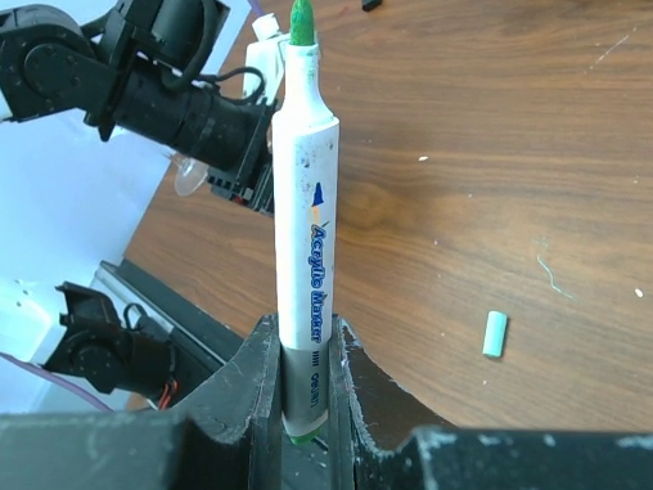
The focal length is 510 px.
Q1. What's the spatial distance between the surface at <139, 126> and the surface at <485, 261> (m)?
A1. Looks like 0.284 m.

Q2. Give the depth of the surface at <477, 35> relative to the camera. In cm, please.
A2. 48.1 cm from the camera.

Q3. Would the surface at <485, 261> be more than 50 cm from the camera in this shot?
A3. no

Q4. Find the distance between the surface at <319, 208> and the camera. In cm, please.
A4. Close to 10.1 cm.

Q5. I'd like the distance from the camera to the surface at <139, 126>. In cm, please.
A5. The camera is 38.9 cm from the surface at <139, 126>.

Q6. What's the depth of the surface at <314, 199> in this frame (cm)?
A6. Roughly 10.0 cm.

